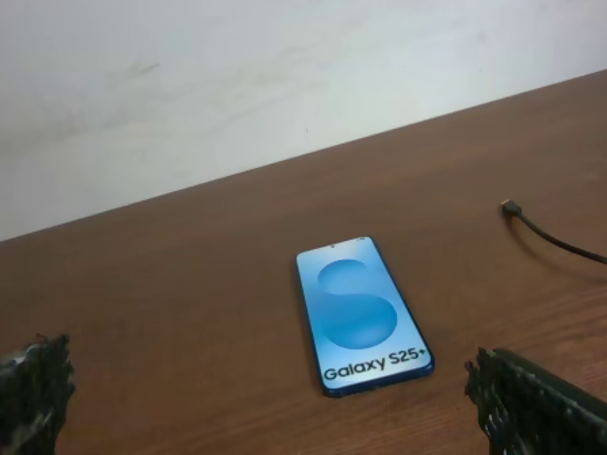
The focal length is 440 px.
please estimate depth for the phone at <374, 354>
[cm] 29.9
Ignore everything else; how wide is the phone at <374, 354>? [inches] 2.9
